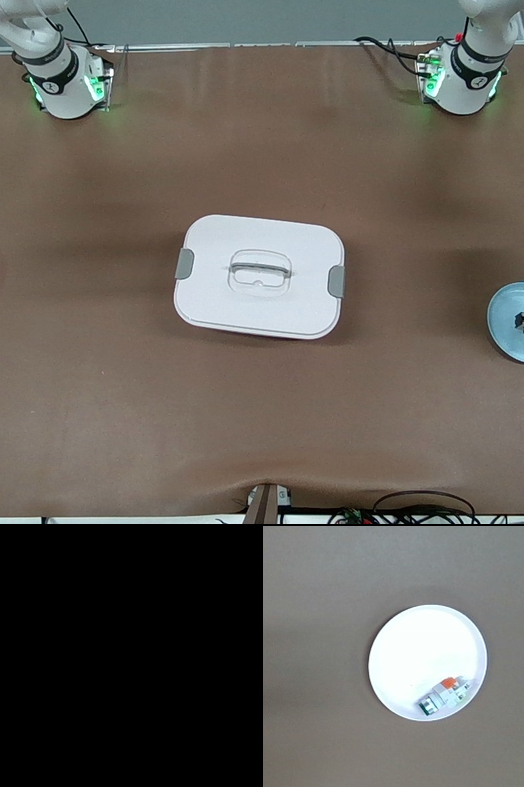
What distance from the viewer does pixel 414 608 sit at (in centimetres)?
60.8

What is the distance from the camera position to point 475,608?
2.115 ft

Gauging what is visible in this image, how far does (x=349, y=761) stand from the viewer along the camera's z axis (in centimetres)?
65.3

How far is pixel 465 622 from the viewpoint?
635 mm

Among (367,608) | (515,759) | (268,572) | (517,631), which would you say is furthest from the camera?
(515,759)

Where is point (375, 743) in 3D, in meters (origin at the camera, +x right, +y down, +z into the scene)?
(-0.030, 0.144, 0.656)

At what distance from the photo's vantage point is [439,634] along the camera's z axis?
636mm

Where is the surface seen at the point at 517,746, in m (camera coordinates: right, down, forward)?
(0.206, 0.154, 0.705)

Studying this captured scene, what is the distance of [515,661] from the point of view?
0.674m

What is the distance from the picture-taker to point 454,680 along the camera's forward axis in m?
0.646

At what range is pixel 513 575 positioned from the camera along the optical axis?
646 millimetres

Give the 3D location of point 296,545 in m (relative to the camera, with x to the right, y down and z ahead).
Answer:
(-0.144, -0.166, 0.573)

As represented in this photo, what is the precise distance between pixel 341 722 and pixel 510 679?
28.4 cm

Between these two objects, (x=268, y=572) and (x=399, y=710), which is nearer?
(x=268, y=572)

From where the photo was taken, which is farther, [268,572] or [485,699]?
[485,699]

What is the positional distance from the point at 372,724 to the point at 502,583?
0.301 meters

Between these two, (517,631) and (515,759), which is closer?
(517,631)

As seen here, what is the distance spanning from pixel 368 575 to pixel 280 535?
14.5 cm

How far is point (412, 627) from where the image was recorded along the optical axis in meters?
0.625

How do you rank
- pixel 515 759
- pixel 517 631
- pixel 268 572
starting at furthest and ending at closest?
pixel 515 759 > pixel 517 631 > pixel 268 572

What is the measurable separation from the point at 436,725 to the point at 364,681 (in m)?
0.144

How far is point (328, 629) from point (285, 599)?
0.264ft

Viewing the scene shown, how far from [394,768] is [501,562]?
1.215ft
